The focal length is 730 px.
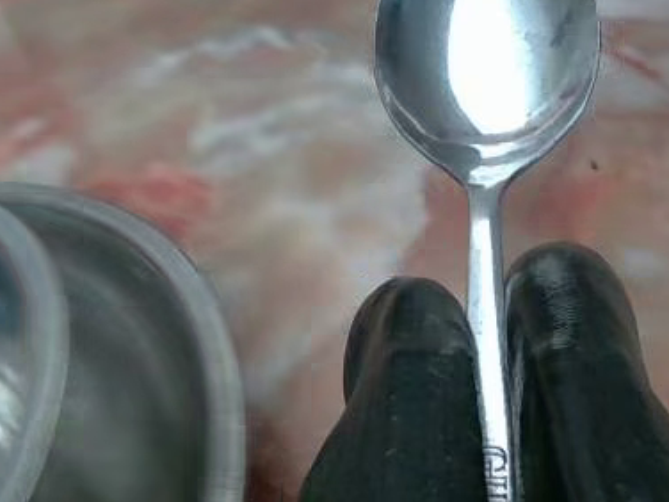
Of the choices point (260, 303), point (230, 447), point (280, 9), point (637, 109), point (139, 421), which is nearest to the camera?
point (230, 447)

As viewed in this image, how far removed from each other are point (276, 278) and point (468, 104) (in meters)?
0.087

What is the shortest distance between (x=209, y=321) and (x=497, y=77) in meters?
0.073

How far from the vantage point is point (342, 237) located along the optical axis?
0.205m

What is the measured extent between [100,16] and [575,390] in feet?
1.099

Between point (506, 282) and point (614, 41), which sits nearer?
point (506, 282)

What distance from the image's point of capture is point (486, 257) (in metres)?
0.113

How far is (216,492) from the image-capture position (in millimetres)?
119

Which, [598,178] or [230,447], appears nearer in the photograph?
[230,447]

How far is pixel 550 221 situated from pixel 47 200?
0.129 meters

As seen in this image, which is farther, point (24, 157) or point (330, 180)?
point (24, 157)

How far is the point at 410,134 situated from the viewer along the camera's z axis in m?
0.134

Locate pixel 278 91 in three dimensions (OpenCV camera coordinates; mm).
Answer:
(-20, -59, 271)

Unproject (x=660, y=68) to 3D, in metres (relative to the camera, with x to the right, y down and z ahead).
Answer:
(0.114, -0.064, 0.239)

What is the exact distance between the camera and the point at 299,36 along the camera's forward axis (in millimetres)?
300

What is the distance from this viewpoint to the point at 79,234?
0.583 ft

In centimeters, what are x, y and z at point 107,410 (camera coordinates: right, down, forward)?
(-5.0, 3.6, 16.7)

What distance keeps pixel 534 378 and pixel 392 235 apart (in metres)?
0.132

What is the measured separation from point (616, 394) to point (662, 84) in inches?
7.94

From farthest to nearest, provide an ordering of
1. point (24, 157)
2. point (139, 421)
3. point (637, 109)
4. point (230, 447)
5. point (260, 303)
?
1. point (24, 157)
2. point (637, 109)
3. point (260, 303)
4. point (139, 421)
5. point (230, 447)

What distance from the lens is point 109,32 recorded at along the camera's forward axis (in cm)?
33.4

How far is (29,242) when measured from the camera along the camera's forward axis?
13.9 centimetres

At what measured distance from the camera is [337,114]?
0.252 metres
